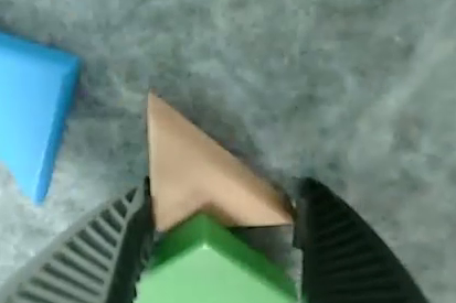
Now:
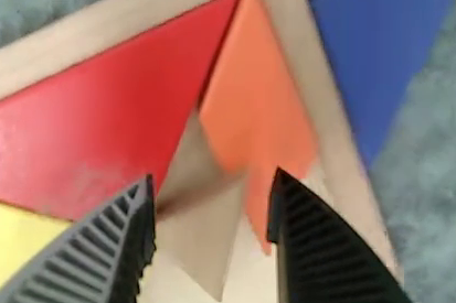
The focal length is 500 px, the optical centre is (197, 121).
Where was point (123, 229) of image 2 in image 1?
on the gripper
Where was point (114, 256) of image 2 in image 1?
on the gripper
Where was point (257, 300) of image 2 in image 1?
out of view
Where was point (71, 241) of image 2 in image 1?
on the gripper
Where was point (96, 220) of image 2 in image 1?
on the gripper
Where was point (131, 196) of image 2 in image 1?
on the gripper
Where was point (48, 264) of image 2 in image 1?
on the gripper
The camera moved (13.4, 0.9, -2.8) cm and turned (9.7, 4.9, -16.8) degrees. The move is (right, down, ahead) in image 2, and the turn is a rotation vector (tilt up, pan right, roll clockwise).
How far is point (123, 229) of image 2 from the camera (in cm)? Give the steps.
Match in image 1: it moves with the camera, so can't triangulate
Depth ~ 10.2 cm
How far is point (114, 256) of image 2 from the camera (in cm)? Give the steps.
Match in image 1: it moves with the camera, so can't triangulate
Depth ~ 9.7 cm
